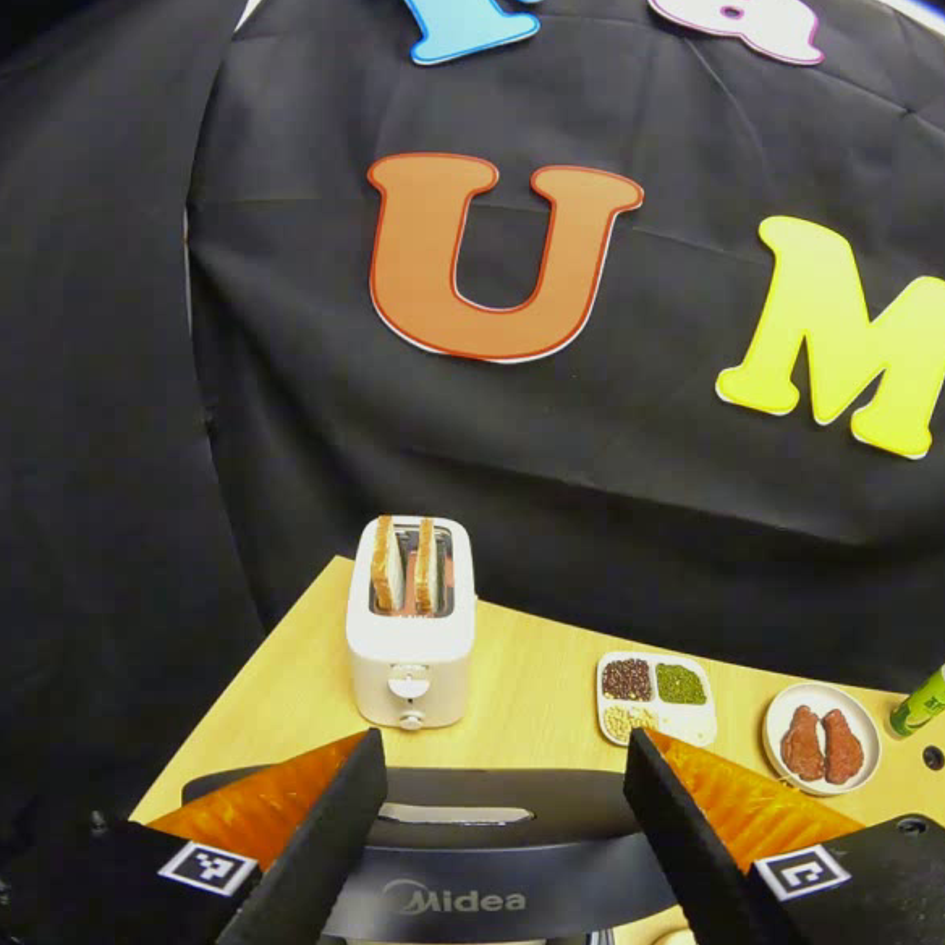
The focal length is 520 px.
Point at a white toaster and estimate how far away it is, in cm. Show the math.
Pixel: (410, 641)
Edges: (347, 622), (473, 622)
Size in pixels = 473 − 347 = 126 px
Physical size ≈ 10.9 cm
Distance = focal length × physical size ÷ size in pixels = 520 × 10.9 ÷ 126 = 45.0 cm
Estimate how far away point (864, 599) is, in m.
0.682
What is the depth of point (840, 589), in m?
0.685
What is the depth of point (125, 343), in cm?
44.8
